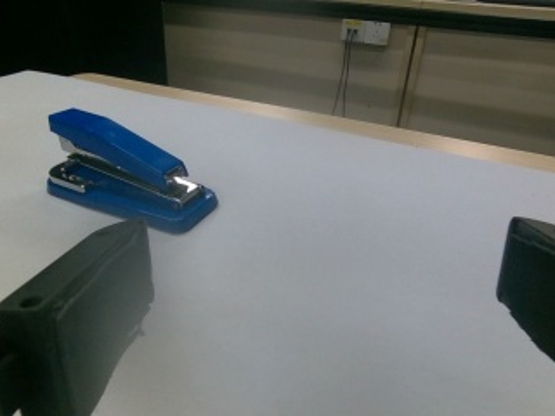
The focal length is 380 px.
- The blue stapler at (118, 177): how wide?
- Around 5.7 centimeters
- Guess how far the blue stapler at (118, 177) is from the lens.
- Around 27.0 centimeters
